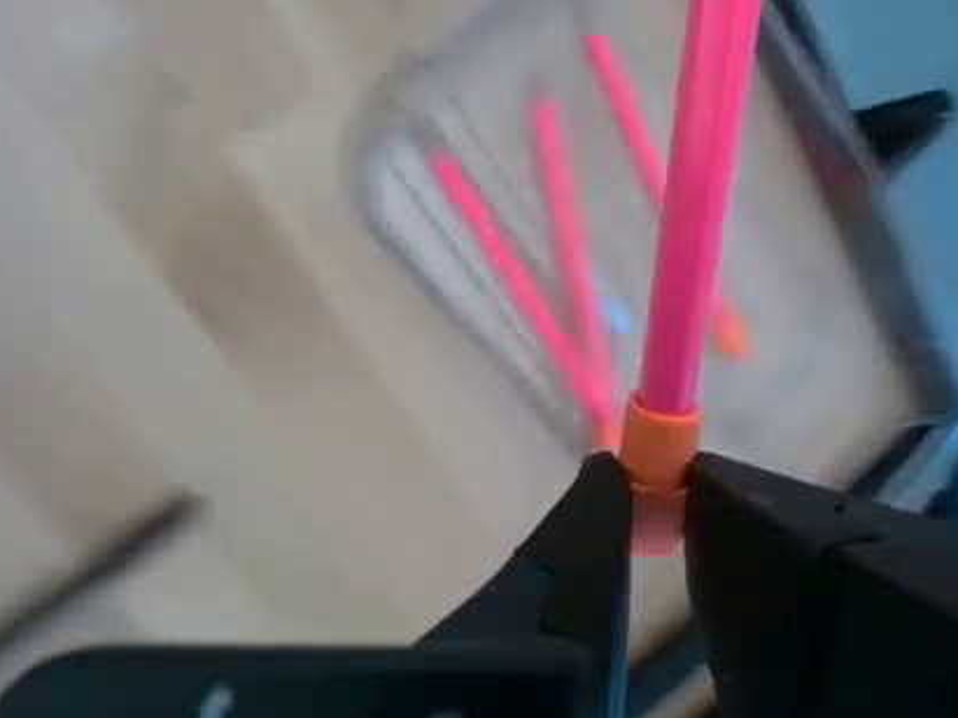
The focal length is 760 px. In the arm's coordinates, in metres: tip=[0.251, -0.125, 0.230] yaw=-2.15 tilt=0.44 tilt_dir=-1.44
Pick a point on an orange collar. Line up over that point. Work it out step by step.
Orange collar: at (660, 444)
Spot straight below the gripper: (648, 506)
Error right in the image ≈ -0.002 m
Error up in the image ≈ 0.011 m
Image right, in the arm's axes = (cos(yaw), sin(yaw)) = (cos(-2.15), sin(-2.15)) = (-0.547, -0.837)
Image up, in the arm's axes = (-sin(yaw), cos(yaw)) = (0.837, -0.547)
Move = error right * image right + error up * image up = -0.002 * (-0.547, -0.837) + 0.011 * (0.837, -0.547) = (0.010, -0.004) m
New position = tip + move = (0.251, -0.125) + (0.010, -0.004) = (0.261, -0.129) m
Distance to move = sqrt(0.010^2 + (-0.004)^2) = 0.011 m
Already lined up (within 0.02 m)? 0.011 < 0.02, so yes
